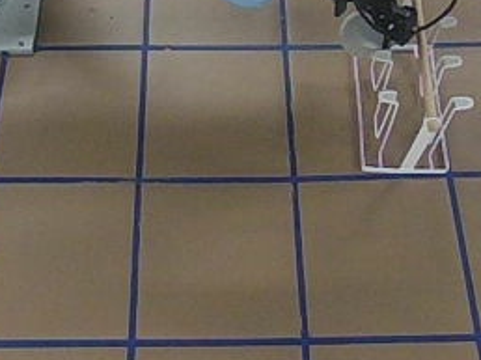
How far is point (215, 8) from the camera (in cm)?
121.8
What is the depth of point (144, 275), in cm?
98.8
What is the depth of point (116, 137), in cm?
109.8
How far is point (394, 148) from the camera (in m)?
1.08
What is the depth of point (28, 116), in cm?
111.8
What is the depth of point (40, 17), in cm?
120.2
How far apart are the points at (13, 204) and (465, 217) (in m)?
0.68
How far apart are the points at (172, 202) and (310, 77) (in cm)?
31.3
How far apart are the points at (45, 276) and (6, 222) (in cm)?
10.5
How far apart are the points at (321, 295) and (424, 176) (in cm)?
24.7
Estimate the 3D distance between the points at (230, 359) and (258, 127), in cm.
35.1
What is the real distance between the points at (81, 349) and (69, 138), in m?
0.32
